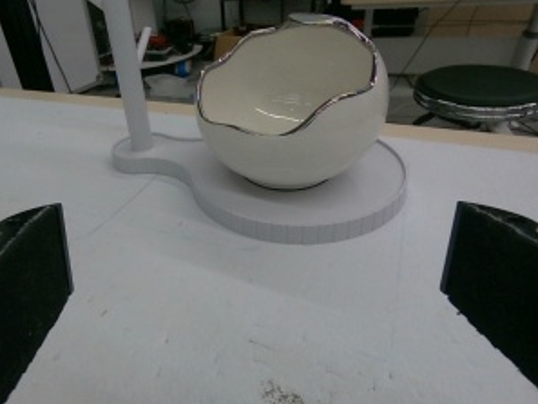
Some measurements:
Prompt: need width of the white eggshell-shaped bowl
[centimeters]
Response: ~12.3 cm

Prompt: Tell me the distance between the camera and the white eggshell-shaped bowl. [centimeters]
Response: ~31.4 cm

Prompt: How far off is the white post from whoever took this picture? [centimeters]
Response: ~32.2 cm

